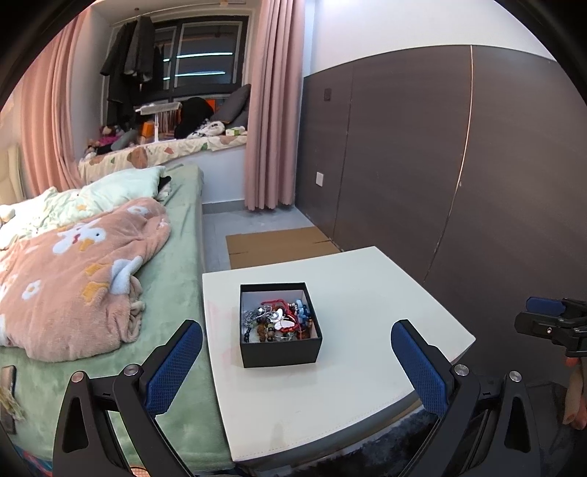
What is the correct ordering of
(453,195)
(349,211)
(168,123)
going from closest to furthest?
(453,195)
(349,211)
(168,123)

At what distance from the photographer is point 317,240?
5.027 feet

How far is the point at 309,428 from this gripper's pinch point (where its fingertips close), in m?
0.19

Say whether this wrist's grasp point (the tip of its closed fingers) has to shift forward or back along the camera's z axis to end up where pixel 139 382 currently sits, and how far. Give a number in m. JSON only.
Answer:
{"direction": "back", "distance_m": 0.074}

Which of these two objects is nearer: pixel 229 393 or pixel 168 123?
pixel 229 393

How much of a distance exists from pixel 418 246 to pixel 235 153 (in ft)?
4.88

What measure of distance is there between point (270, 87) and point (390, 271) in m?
1.56

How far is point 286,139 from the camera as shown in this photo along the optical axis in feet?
5.28

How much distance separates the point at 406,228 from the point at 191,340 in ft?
3.16

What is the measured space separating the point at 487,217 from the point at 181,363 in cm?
81.3

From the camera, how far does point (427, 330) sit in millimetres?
345

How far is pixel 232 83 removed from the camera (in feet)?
6.48

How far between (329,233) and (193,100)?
68.22 inches

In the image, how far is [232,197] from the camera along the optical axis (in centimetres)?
183.5

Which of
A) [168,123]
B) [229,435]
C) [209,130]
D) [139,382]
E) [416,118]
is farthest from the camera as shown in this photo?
[168,123]

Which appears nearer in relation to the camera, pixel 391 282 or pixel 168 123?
pixel 391 282

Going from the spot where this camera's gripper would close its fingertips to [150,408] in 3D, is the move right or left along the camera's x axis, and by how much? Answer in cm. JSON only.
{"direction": "left", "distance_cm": 5.0}

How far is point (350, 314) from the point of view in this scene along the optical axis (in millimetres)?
385

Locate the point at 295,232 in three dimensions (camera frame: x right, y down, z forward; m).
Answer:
(0.001, -0.162, 1.612)

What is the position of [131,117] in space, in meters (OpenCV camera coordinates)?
(-1.651, -1.379, 1.502)

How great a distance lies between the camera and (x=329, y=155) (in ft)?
4.46

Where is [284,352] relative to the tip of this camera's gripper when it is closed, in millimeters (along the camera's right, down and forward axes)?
(-13, 90, 142)

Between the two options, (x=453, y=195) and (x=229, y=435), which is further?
(x=453, y=195)

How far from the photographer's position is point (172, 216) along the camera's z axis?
2.316 ft

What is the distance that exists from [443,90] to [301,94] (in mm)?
1287

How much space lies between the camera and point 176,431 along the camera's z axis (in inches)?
7.17

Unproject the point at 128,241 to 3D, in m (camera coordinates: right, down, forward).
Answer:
(-0.429, -0.034, 0.466)
